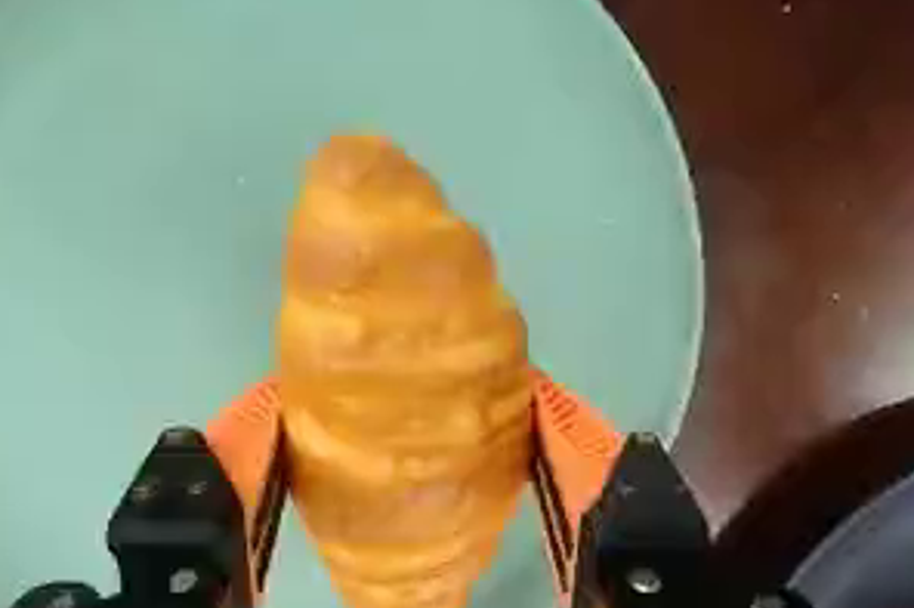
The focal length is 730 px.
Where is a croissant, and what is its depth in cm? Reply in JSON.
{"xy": [402, 368], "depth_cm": 15.2}
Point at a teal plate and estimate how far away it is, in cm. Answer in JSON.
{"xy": [60, 137], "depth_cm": 20.3}
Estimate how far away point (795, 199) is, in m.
0.235
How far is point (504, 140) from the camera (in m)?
0.212
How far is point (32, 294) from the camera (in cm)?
21.1
